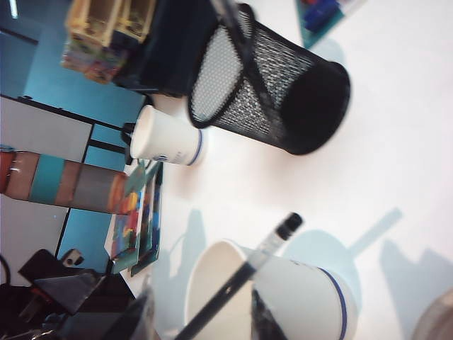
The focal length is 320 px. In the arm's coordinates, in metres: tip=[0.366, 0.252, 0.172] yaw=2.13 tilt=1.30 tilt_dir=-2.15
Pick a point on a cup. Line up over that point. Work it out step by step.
Cup: at (163, 138)
Spot straight below the gripper: (443, 322)
Error right in the image ≈ -0.231 m
Error up in the image ≈ 0.213 m
Image right, in the arm's axes = (cos(yaw), sin(yaw)) = (cos(2.13), sin(2.13)) = (-0.531, 0.848)
Image up, in the arm's axes = (-sin(yaw), cos(yaw)) = (-0.848, -0.531)
Move = error right * image right + error up * image up = -0.231 * (-0.531, 0.848) + 0.213 * (-0.848, -0.531) = (-0.058, -0.309) m
Target = tip + move = (0.366, 0.252) + (-0.058, -0.309) = (0.308, -0.057) m
Length of the move = sqrt((-0.058)^2 + (-0.309)^2) = 0.314 m
Already lined up (within 0.02 m)? 0.314 >= 0.02, so no
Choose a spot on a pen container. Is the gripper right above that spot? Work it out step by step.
Pen container: at (307, 86)
Spot straight below the gripper: (443, 322)
Error right in the image ≈ -0.027 m
Error up in the image ≈ 0.154 m
Image right, in the arm's axes = (cos(yaw), sin(yaw)) = (cos(2.13), sin(2.13)) = (-0.531, 0.848)
Image up, in the arm's axes = (-sin(yaw), cos(yaw)) = (-0.848, -0.531)
Move = error right * image right + error up * image up = -0.027 * (-0.531, 0.848) + 0.154 * (-0.848, -0.531) = (-0.116, -0.105) m
Target = tip + move = (0.366, 0.252) + (-0.116, -0.105) = (0.250, 0.147) m
Length of the move = sqrt((-0.116)^2 + (-0.105)^2) = 0.156 m
Lined up (within 0.02 m)? 0.156 >= 0.02, so no
